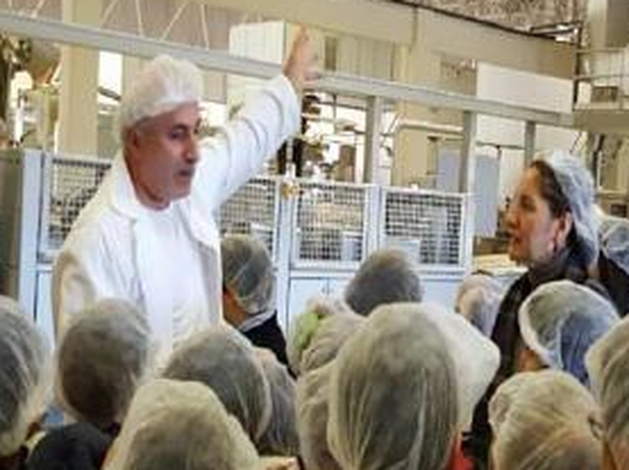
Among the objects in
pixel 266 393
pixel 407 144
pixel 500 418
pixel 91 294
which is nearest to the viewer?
pixel 500 418

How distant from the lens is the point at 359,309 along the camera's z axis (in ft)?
9.82

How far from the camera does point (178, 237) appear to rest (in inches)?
105

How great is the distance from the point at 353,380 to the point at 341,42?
14.0 m

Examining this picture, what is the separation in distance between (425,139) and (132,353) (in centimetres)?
796

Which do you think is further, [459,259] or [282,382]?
[459,259]

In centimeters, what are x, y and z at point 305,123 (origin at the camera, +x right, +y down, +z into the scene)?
(-3, -50, 484)

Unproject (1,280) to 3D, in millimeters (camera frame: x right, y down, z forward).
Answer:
(-963, 143, 3442)

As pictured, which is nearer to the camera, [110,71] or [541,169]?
[541,169]

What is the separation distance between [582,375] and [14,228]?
6.34 feet

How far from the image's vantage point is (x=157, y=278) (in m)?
2.57

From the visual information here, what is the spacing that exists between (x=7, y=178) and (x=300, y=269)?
1.16 meters

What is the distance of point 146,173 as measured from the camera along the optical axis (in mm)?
2583

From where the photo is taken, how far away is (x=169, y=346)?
2.58 meters

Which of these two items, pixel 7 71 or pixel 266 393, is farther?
pixel 7 71

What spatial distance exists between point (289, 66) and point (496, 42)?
381 inches

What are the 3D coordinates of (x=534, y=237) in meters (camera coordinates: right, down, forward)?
(0.54, 0.01, 2.57)

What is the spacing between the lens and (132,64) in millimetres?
10373

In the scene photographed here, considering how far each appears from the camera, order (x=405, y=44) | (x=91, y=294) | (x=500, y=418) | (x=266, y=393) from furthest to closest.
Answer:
(x=405, y=44)
(x=91, y=294)
(x=266, y=393)
(x=500, y=418)

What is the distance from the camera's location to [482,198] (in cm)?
721

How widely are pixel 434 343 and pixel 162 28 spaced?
55.1 ft

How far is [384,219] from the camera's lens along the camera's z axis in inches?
170

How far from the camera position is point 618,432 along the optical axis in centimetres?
116
